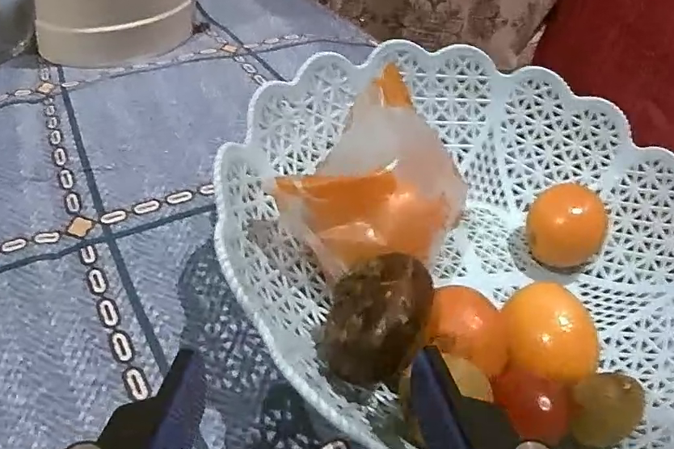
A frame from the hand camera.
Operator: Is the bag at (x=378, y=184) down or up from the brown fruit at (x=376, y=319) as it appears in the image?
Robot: Up.
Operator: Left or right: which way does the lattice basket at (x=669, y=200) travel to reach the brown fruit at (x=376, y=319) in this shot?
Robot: Left.
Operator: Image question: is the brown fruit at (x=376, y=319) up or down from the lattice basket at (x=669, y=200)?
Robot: Down.
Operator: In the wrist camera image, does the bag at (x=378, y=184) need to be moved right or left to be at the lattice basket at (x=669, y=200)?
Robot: Right.
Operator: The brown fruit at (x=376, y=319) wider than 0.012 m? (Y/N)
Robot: Y.
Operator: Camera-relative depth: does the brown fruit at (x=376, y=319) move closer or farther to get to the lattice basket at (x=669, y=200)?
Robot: Farther.
